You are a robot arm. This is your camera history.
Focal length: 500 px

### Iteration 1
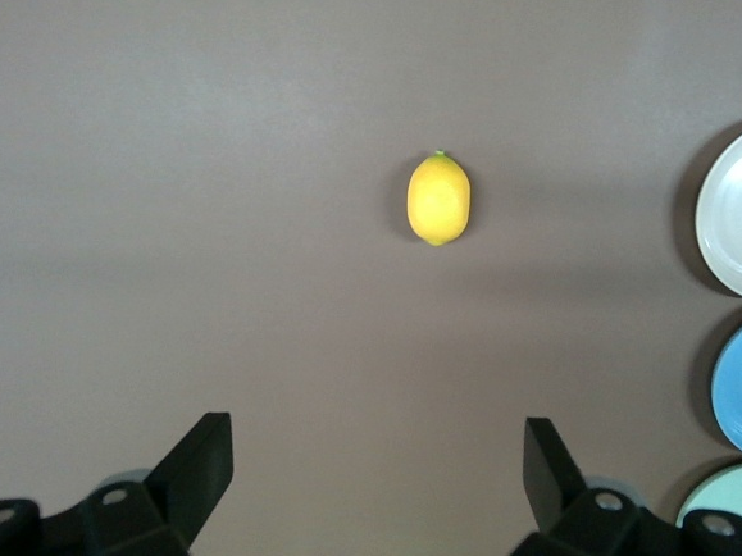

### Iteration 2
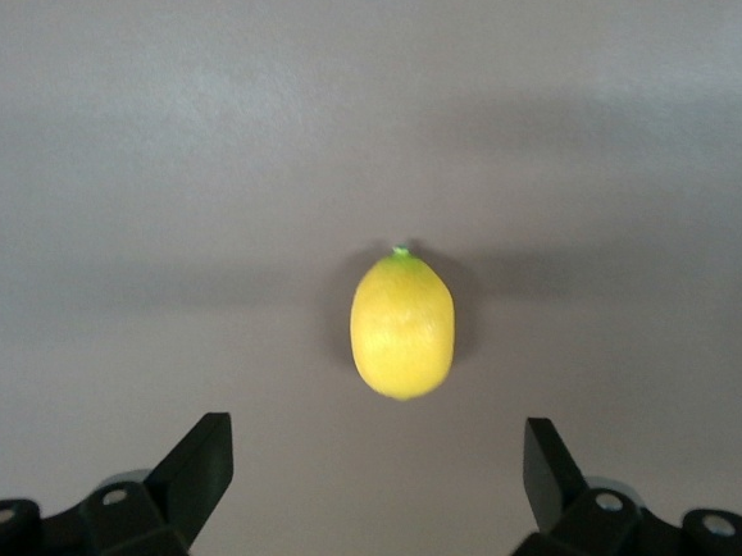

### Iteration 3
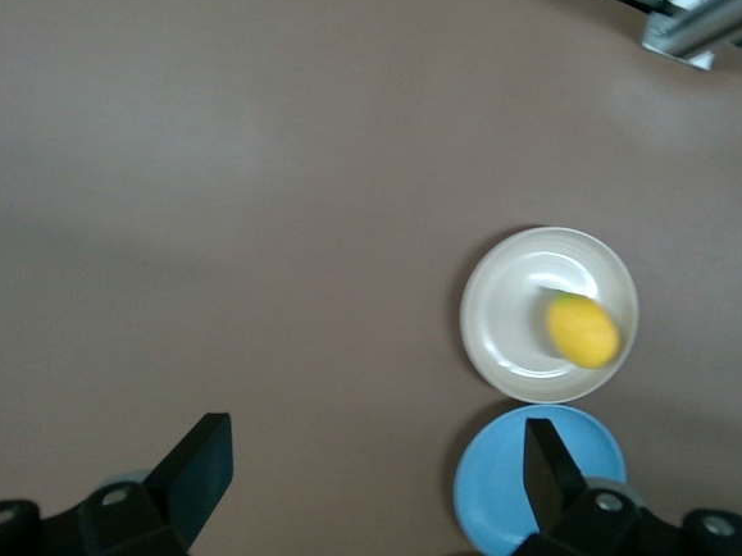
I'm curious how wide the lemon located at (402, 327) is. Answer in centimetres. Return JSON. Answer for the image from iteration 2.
{"value_cm": 6.1}
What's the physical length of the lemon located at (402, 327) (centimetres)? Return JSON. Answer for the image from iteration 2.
{"value_cm": 9.1}
